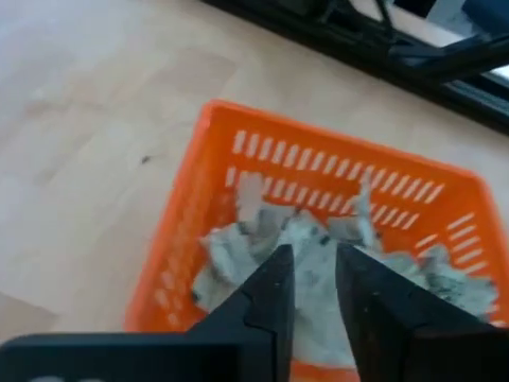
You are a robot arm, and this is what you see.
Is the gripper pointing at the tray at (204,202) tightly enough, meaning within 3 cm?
no
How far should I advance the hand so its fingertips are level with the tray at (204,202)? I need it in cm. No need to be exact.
6 cm more.
